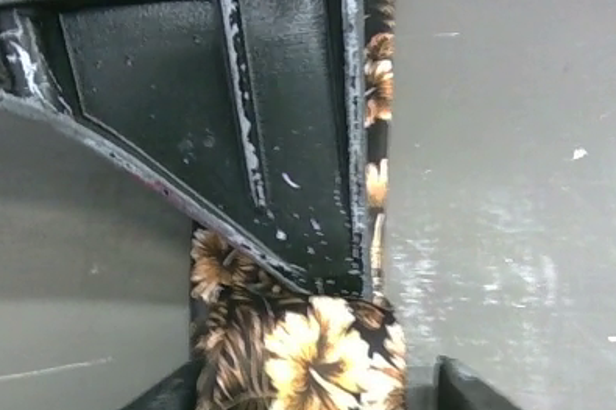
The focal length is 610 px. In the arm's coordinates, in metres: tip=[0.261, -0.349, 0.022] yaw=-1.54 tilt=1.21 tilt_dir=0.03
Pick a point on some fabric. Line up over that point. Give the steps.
Fabric: at (300, 406)
Spot straight below the gripper: (320, 375)
Offset right in the picture ≈ -0.003 m
Offset up in the picture ≈ -0.013 m
Picture right, in the arm's axes = (cos(yaw), sin(yaw)) = (cos(-1.54), sin(-1.54)) = (0.031, -1.000)
Picture up, in the arm's axes = (-sin(yaw), cos(yaw)) = (1.000, 0.031)
Move = offset right × picture right + offset up × picture up = -0.003 × (0.031, -1.000) + (-0.013) × (1.000, 0.031) = (-0.013, 0.003) m
Target = tip + move = (0.261, -0.349) + (-0.013, 0.003) = (0.248, -0.346) m
Distance to move = √((-0.013)² + 0.003²) = 0.013 m
Lined up already (within 0.02 m)? 0.013 < 0.02, so yes
